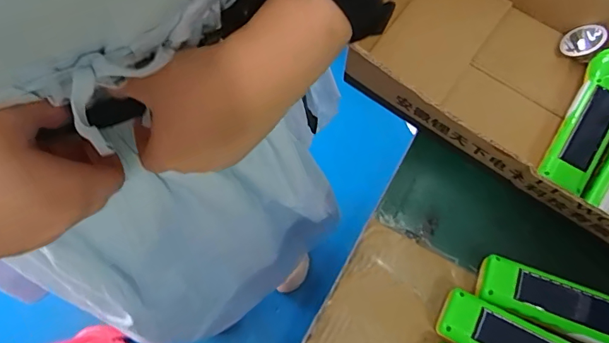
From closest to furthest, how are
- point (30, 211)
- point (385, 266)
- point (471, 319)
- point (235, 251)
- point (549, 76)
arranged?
1. point (30, 211)
2. point (471, 319)
3. point (385, 266)
4. point (549, 76)
5. point (235, 251)

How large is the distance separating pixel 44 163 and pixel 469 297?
0.34 metres

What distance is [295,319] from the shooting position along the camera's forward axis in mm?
1034

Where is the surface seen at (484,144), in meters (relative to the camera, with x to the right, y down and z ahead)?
(0.165, -0.025, 0.408)

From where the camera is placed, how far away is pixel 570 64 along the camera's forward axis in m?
0.49

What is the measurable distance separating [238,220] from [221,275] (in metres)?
0.14

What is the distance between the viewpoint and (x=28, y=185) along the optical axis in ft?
0.74

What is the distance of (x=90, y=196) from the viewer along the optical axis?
0.831 ft

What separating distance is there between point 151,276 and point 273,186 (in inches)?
6.47

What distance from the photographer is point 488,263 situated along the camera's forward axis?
40.6 centimetres

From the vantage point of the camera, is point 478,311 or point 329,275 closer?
point 478,311

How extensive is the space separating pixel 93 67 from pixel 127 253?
10.12 inches

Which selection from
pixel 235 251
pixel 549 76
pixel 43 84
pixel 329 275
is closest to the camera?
pixel 43 84

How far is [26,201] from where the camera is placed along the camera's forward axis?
0.748 ft

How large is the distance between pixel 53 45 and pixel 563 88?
48.8 cm

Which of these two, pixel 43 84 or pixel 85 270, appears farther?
pixel 85 270

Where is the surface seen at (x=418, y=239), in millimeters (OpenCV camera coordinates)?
(111, 66, 442)

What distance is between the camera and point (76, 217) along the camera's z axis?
25.8 centimetres

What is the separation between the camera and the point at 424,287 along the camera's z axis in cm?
42.6

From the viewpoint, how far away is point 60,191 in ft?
0.78

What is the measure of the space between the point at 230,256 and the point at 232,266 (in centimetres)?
3.2

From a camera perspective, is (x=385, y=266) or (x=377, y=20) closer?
(x=377, y=20)

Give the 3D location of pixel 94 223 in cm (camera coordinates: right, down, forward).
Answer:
(-16.1, 4.0, 35.3)
